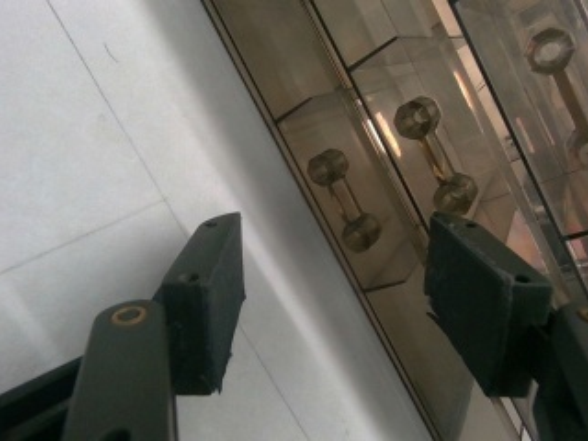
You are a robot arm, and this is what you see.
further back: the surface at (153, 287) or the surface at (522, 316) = surface at (153, 287)
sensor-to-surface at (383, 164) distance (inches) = 5.0
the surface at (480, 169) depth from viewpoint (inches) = 4.5
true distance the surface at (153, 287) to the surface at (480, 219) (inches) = 3.6
